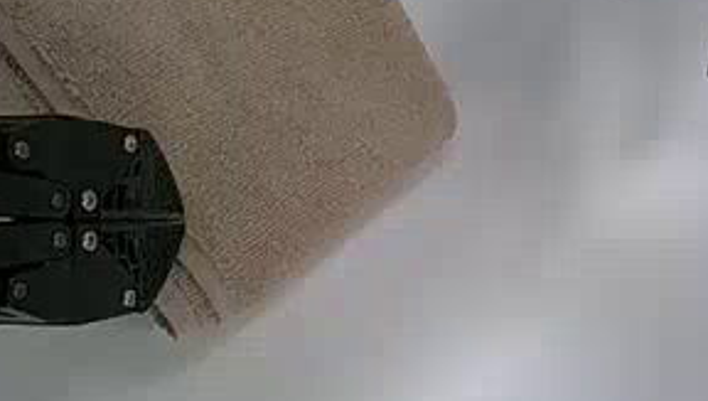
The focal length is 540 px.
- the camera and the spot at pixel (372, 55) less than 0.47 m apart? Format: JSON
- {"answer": true}
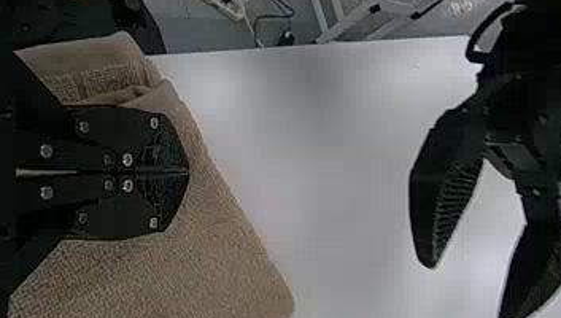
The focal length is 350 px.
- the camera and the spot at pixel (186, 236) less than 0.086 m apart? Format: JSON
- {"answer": false}
